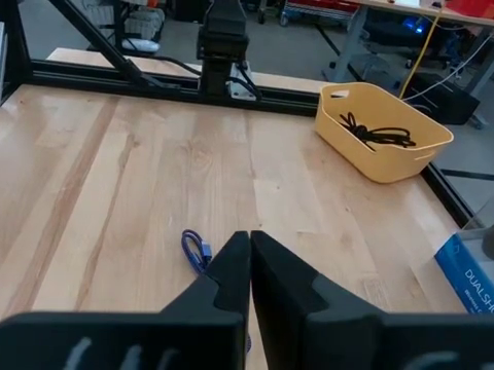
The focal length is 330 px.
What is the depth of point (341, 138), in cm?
54.3
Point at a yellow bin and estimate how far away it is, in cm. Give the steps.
Pixel: (389, 163)
Edges: (320, 99), (426, 164)
Apparent span = √((426 - 320)² + (164 - 99)²) = 124 px
True span ≈ 19.8 cm
Distance from the camera = focal length × true span / apparent span = 330 × 19.8 / 124 = 52.7 cm
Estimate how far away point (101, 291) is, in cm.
32.3
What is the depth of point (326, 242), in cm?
41.3
